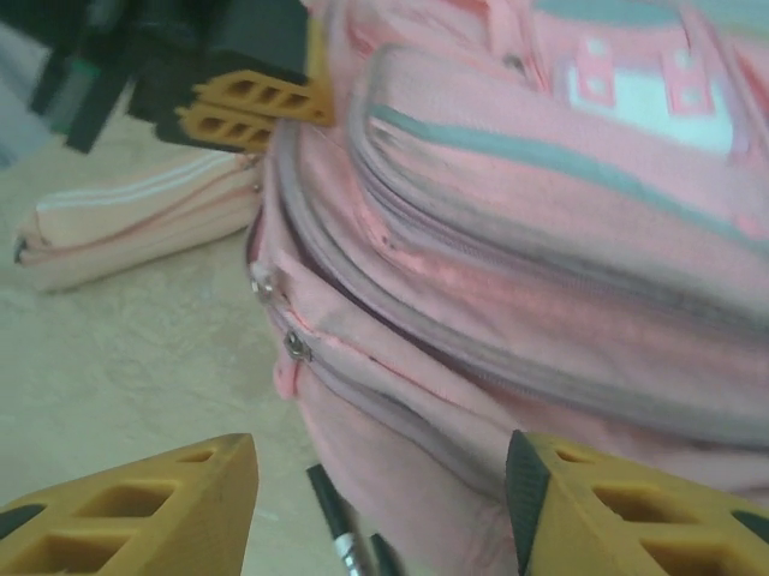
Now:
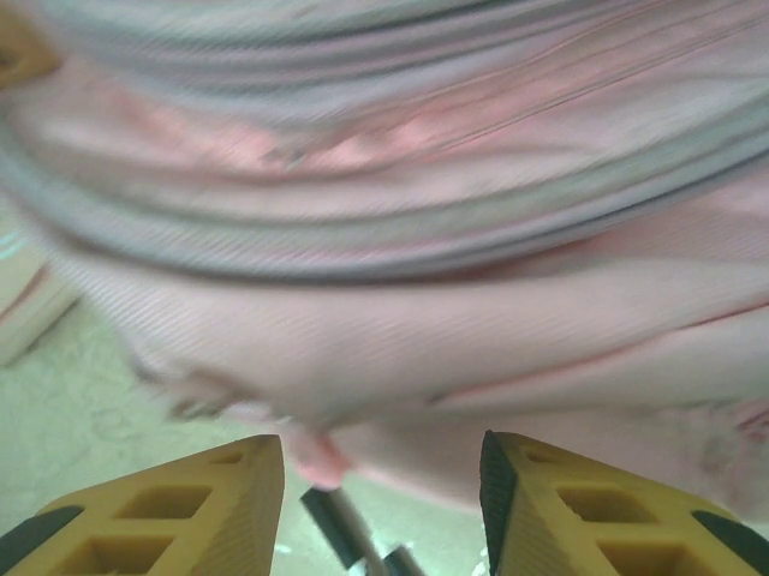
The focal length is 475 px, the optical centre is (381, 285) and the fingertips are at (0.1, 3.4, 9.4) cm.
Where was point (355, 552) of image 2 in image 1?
[345, 524]
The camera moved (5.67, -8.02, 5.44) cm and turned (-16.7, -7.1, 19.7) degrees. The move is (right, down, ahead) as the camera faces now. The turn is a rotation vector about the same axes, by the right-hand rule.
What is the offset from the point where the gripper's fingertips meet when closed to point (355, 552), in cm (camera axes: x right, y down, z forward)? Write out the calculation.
Match in image 1: (345, 524)
Lens distortion: small
With the camera's turn undone = (345, 524) rotated by (16.7, 7.1, -19.7) degrees = (457, 361)
Parallax in y = 361 - 552 = -191 px
Pixels from centre = 361 - 285 = 76 px
Depth = (focal length * move down - pixels from centre * move ahead) / parallax = (475 * (-8.02) - 76 * 5.44) / (-191) = (-3809.5 - 413.44) / (-191) = -4222.94 / (-191) = 22.1 cm
Right of the camera ~ -1.3 cm
Down from the camera ~ 12.6 cm
Offset = (right, down, depth) - fingertips = (-1.3, 12.6, 22.1) - (0.1, 3.4, 9.4) = (-1.4, 9.2, 12.7) cm
Would the fingertips close on that exact spot? no
